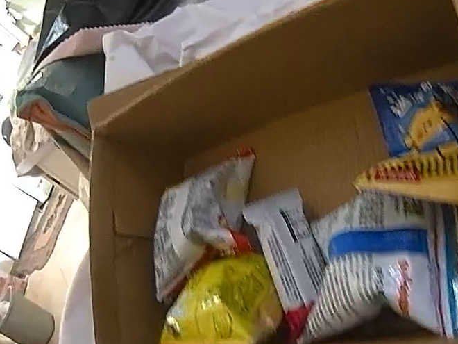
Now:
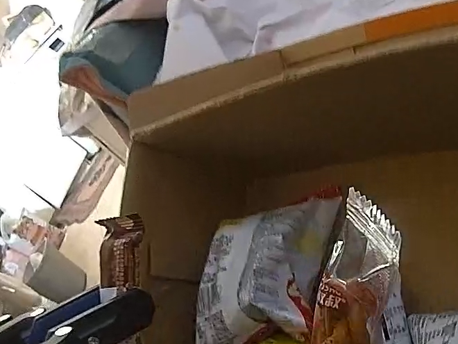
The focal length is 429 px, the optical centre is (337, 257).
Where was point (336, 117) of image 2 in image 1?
[237, 88]
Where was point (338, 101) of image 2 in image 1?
[235, 75]
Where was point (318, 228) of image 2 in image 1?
[239, 180]
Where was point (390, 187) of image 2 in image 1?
[288, 138]
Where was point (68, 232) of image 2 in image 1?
[30, 280]
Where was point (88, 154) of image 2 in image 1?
[39, 203]
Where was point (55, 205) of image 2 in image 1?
[13, 257]
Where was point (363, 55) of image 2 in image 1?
[242, 38]
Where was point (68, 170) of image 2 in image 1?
[21, 221]
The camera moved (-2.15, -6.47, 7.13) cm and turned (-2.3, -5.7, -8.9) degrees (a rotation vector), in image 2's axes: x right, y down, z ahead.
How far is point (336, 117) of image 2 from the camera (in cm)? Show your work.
Match in image 1: (237, 88)
Lens distortion: too large to triangulate
Depth by eye ≈ 19.9 cm
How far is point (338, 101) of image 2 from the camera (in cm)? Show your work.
Match in image 1: (235, 75)
Lens distortion: too large to triangulate
Depth by eye ≈ 18.1 cm
